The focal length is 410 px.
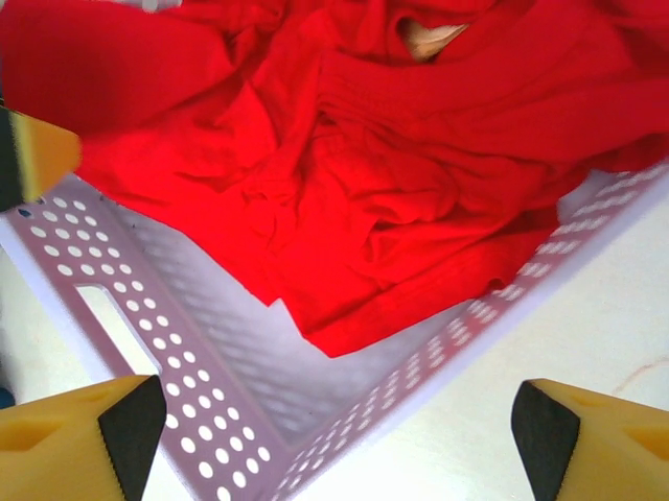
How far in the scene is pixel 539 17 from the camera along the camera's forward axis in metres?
0.192

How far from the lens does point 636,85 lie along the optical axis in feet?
0.598

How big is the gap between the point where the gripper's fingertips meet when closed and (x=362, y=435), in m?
0.094

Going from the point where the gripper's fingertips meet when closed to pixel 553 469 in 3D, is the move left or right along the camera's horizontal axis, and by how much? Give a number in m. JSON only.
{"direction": "right", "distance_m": 0.041}

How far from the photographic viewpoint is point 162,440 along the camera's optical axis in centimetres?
20.0

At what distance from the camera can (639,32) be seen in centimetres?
20.4

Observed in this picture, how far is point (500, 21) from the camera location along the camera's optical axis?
208 mm

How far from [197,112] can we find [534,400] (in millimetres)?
230

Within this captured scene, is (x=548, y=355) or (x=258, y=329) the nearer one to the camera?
(x=548, y=355)

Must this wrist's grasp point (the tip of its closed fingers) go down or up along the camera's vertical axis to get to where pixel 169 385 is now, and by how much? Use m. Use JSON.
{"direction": "down", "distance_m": 0.042}

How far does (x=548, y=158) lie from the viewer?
0.197 metres

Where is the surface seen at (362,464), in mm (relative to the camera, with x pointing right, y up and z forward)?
(18, -131, 249)

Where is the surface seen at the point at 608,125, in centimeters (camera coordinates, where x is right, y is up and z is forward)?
(12.7, 5.8, 18.7)

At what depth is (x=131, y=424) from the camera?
81mm

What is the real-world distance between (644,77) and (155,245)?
0.977ft

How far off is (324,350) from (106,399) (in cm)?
18.1

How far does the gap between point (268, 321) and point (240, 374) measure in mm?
40

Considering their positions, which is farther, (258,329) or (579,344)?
(258,329)

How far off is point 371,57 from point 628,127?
0.132 m

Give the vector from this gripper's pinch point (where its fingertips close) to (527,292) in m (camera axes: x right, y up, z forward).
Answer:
(0.077, 0.017, 0.070)

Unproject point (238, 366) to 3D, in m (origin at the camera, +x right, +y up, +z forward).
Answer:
(-0.062, -0.077, 0.271)

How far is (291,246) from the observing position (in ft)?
0.814

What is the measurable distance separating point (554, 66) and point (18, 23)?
10.57 inches

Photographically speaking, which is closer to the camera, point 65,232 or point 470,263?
point 470,263

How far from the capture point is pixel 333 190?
0.235 metres
